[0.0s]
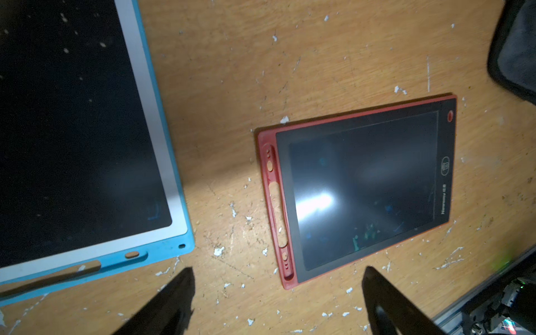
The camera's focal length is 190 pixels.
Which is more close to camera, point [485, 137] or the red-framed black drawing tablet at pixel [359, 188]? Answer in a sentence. It's the red-framed black drawing tablet at pixel [359, 188].
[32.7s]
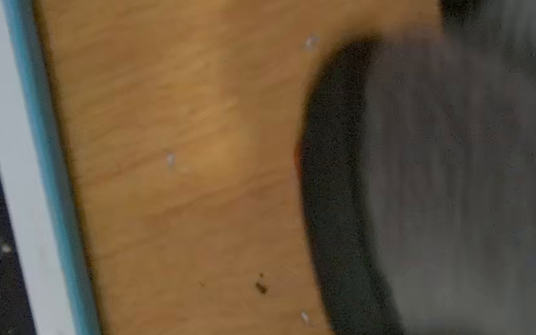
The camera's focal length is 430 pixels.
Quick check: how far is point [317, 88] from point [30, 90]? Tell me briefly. Around 5.7 cm.
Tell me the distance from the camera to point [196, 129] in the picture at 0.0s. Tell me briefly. Depth: 13.7 cm.
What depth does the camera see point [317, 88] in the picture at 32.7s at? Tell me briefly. About 8.7 cm from the camera.
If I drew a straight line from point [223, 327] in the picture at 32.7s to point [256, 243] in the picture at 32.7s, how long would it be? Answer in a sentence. It comes to 1.8 cm.
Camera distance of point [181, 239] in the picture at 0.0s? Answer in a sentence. It's roughly 14.5 cm from the lens.
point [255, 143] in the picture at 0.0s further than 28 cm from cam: no
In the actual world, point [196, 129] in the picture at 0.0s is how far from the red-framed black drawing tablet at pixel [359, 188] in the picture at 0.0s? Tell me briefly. Roughly 15.6 cm in a straight line.
